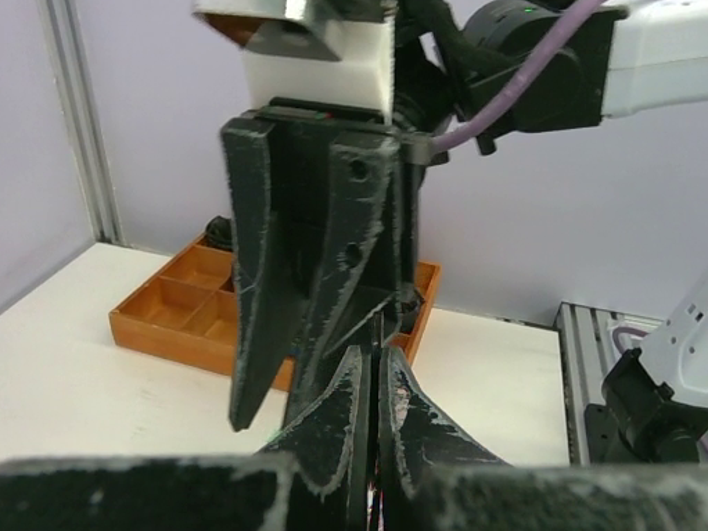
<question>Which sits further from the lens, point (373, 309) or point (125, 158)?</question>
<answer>point (125, 158)</answer>
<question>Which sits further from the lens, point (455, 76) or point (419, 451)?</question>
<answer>point (455, 76)</answer>
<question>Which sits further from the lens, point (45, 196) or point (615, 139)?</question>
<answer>point (45, 196)</answer>
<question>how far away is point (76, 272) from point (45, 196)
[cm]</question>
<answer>11.5</answer>
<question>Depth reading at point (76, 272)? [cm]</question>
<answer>78.7</answer>
